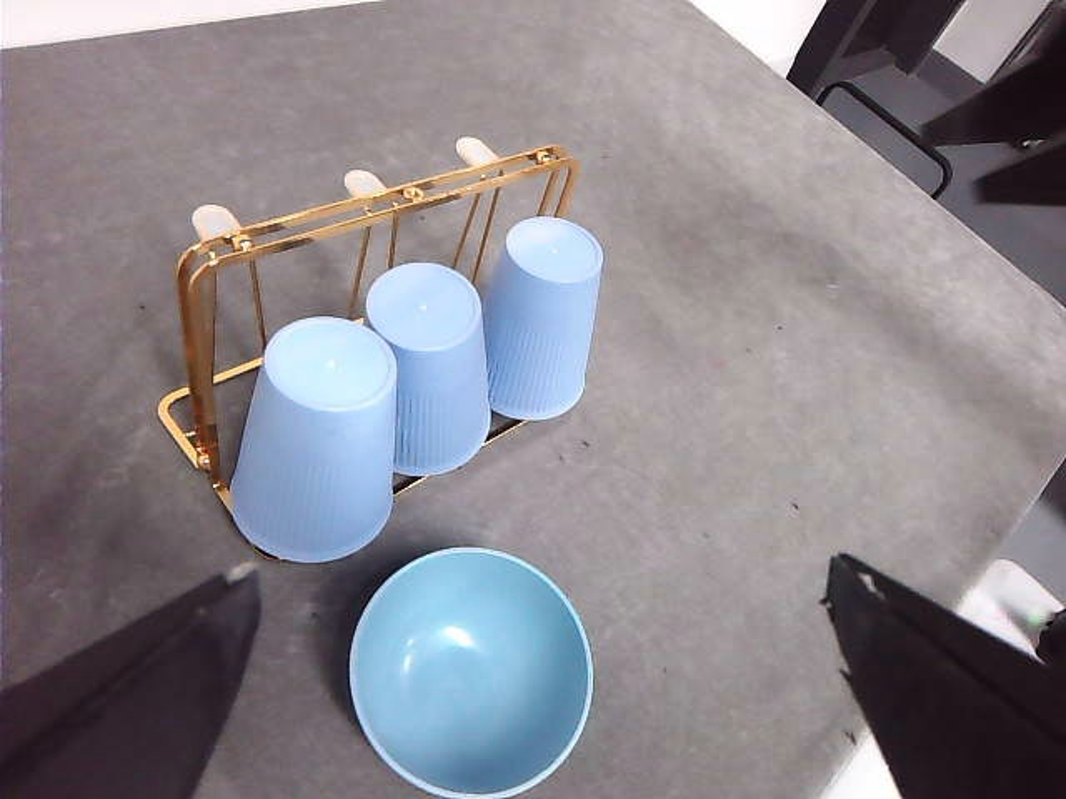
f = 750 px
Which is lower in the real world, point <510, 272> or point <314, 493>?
Point <314, 493> is lower.
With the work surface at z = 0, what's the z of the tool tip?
I'd estimate 0.317 m.
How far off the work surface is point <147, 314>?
Its height is 0.000 m.
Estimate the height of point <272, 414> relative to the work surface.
It's 0.134 m up.
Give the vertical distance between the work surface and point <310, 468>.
Its height is 0.115 m.
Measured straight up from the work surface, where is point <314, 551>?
Its height is 0.051 m.
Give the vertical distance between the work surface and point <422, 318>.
Its height is 0.149 m.
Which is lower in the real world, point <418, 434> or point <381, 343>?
Point <418, 434> is lower.
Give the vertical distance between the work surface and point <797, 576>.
Its height is 0.000 m.
